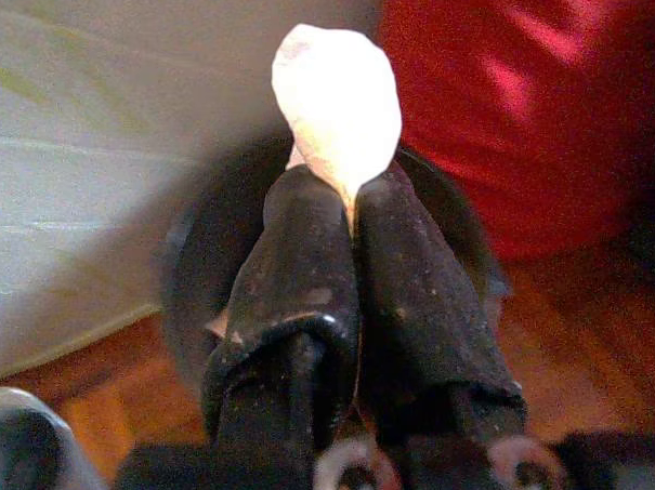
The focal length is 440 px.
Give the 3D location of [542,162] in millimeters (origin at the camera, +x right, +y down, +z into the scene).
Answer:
(202, -77, 410)

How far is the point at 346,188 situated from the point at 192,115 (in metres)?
0.336

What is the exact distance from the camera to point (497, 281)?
38.1 centimetres

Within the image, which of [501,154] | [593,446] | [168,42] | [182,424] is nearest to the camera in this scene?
[593,446]

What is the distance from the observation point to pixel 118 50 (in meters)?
0.290

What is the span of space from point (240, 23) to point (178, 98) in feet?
0.260

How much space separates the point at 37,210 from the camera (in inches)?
15.17

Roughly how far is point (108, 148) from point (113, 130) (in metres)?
0.022

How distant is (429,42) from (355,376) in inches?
12.69

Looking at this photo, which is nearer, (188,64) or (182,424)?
(188,64)

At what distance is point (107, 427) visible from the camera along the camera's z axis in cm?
58.6

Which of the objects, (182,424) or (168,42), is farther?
(182,424)

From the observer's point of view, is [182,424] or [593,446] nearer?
[593,446]

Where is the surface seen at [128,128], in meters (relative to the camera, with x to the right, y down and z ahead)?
(-0.160, -0.094, 0.352)

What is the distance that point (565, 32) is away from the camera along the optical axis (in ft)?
0.904

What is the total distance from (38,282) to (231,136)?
276 millimetres

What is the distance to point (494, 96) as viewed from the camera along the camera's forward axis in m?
0.330

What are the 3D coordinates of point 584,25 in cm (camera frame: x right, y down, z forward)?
(16.0, -13.7, 27.1)

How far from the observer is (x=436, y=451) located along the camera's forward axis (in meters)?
0.058

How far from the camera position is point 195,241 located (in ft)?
1.284

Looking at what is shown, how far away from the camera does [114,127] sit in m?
0.344

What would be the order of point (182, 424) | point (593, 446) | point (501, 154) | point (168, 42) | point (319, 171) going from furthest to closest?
point (182, 424) > point (501, 154) > point (168, 42) > point (319, 171) > point (593, 446)

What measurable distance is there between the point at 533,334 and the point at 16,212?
632mm
